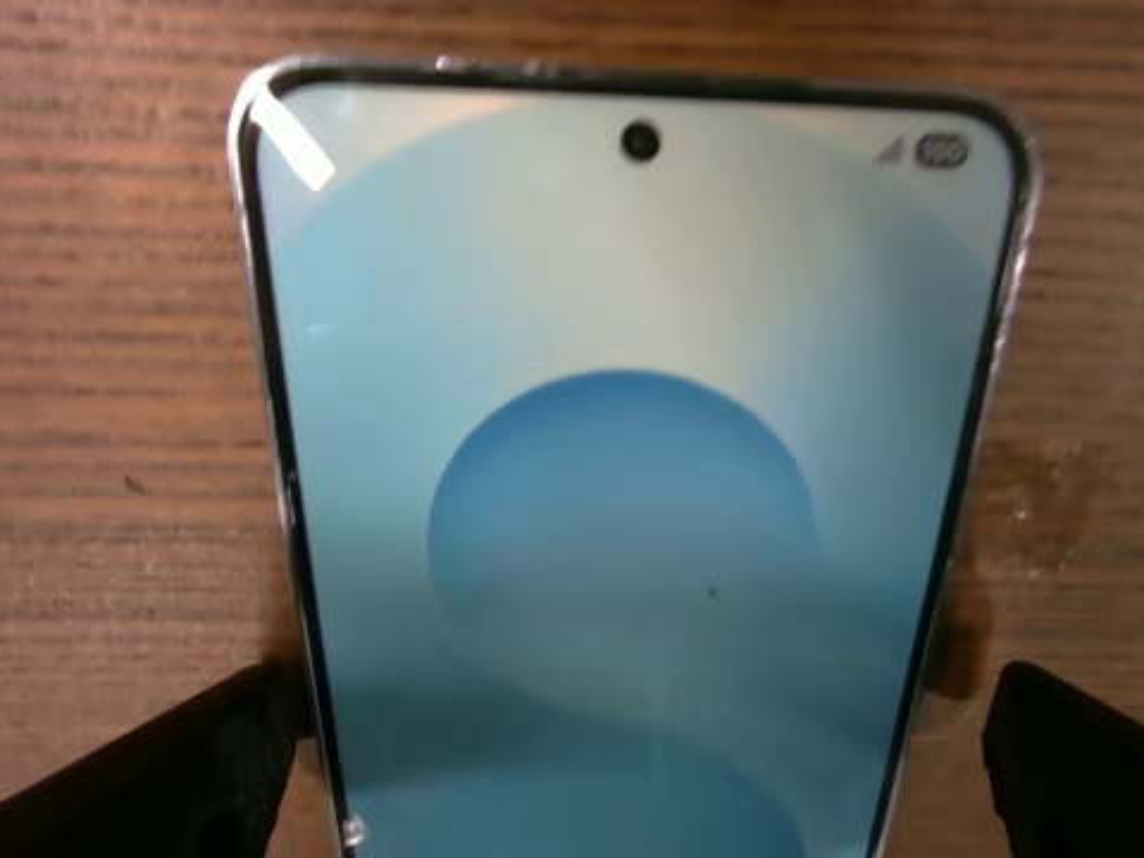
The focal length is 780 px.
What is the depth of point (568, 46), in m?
0.073
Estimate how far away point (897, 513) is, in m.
0.087
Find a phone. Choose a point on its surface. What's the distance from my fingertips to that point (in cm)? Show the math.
Where the fingertips would meet: pixel (637, 703), depth ≈ 9.5 cm
Phone: pixel (635, 287), depth ≈ 7.3 cm
Ahead = object depth - fingertip depth = 7.3 - 9.5 = -2.2 cm
Right of the fingertips ≈ 0.0 cm
Down from the fingertips ≈ -4.7 cm
Total distance = √(ahead² + right² + down²) = √((-2.2)² + 0.0² + (-4.7)²) = 5.2 cm
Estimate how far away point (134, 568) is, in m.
0.092
